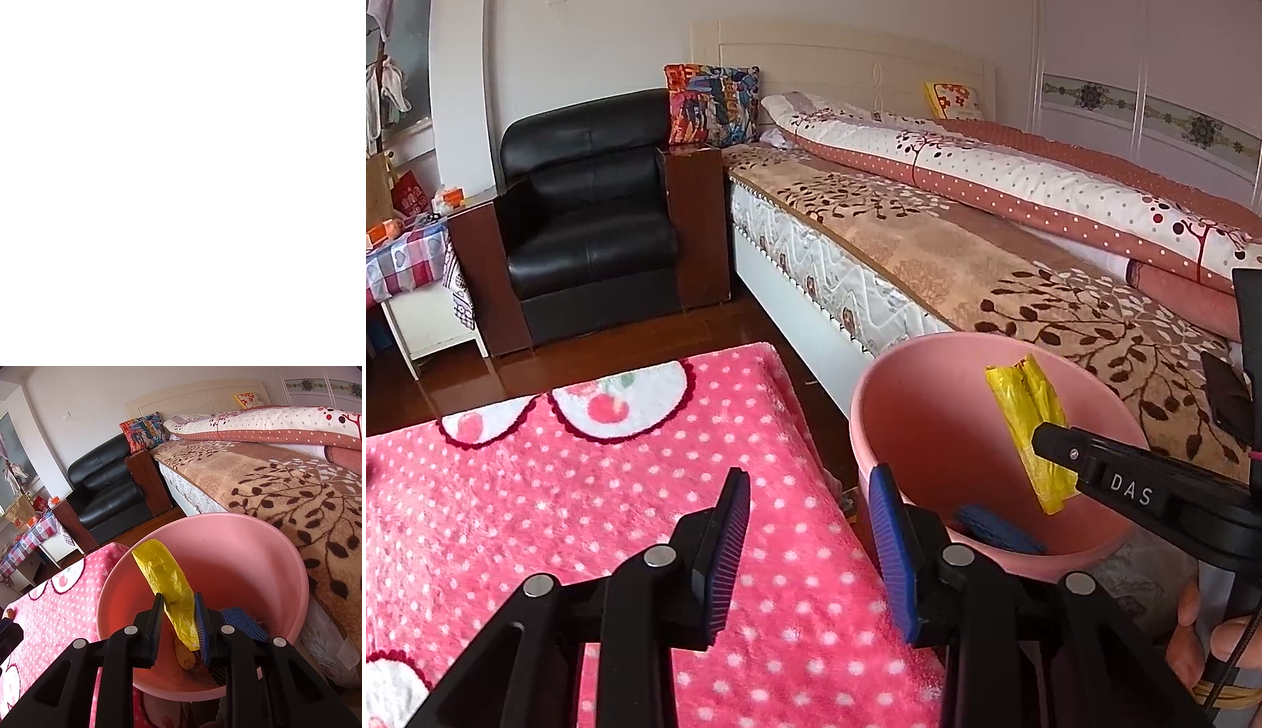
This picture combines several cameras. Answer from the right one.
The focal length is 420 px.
Out of the bed near (x=976, y=262) and the bin near (x=876, y=385), which one is the farther away? Return JSON.
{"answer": "bed"}
I need to know: is the pink dotted blanket near (x=536, y=498) nearer the camera than the black armchair near (x=590, y=235) is? Return JSON.
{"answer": true}
What is the depth value of the spot at pixel (x=729, y=457)? In m, please. Return JSON.
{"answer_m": 0.27}
If I'm looking through this camera, how far away is the spot at pixel (x=882, y=84)? In m, please. Return JSON.
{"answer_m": 1.74}
